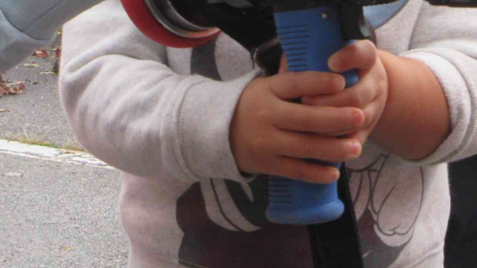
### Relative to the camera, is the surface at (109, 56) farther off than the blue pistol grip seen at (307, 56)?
yes

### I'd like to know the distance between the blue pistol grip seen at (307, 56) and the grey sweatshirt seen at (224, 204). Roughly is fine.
approximately 24 centimeters

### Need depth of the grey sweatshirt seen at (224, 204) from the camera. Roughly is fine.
approximately 117 centimeters

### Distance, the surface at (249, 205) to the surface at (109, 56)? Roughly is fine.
approximately 13 centimeters

